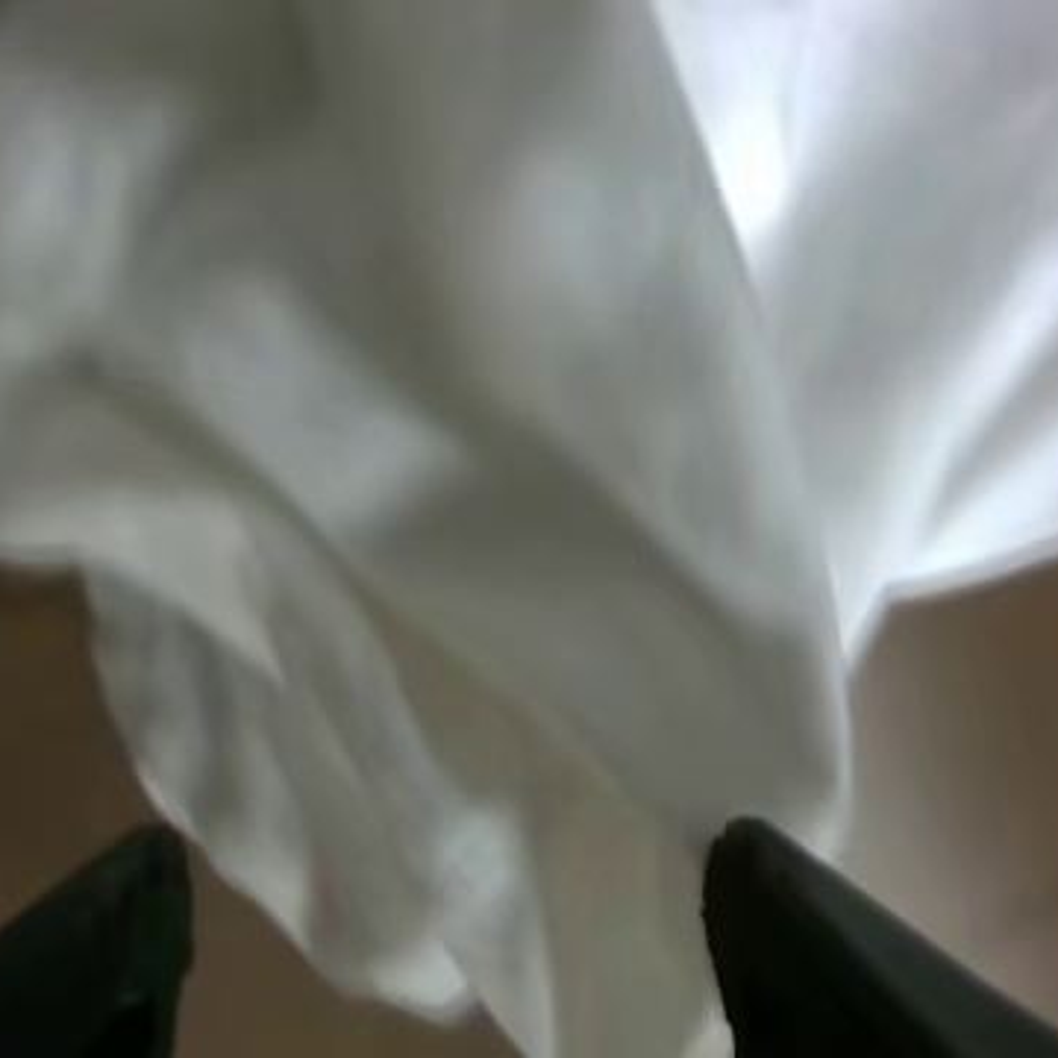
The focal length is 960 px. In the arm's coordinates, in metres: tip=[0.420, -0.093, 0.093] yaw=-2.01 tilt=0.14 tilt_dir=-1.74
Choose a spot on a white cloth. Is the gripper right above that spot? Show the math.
White cloth: pixel (518, 342)
Going straight down, the gripper lands at: (388, 543)
Gap right in the image ≈ 0.021 m
Gap up in the image ≈ 0.034 m
Image right, in the arm's axes = (cos(yaw), sin(yaw)) = (cos(-2.01), sin(-2.01)) = (-0.425, -0.905)
Image up, in the arm's axes = (-sin(yaw), cos(yaw)) = (0.905, -0.425)
Move = gap right × image right + gap up × image up = 0.021 × (-0.425, -0.905) + 0.034 × (0.905, -0.425) = (0.022, -0.033) m
Goal = tip + move = (0.420, -0.093) + (0.022, -0.033) = (0.442, -0.126) m
Distance to move = √(0.022² + (-0.033)²) = 0.040 m
Lined up (within 0.02 m)? 0.040 ≥ 0.02, so no
